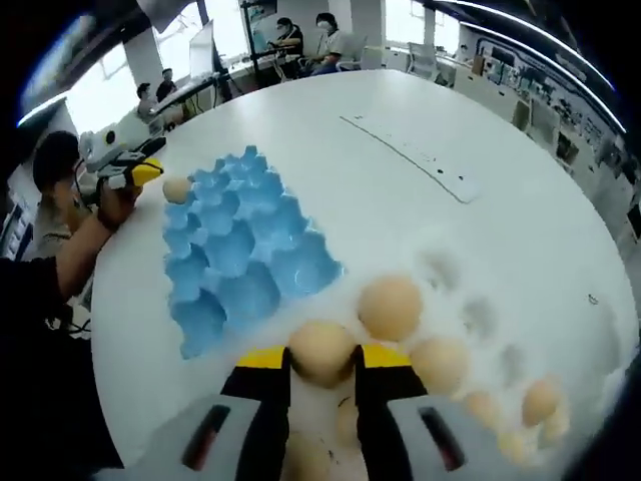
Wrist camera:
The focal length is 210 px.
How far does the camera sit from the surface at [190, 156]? 34.6 cm.
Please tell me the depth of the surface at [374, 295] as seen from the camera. 12.4 cm.
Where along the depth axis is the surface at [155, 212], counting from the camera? 26.2 cm.
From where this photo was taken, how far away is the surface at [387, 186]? 23.6 cm.
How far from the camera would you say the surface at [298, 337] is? 11.2 cm.
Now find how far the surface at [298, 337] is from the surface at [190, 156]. 42.8 cm.
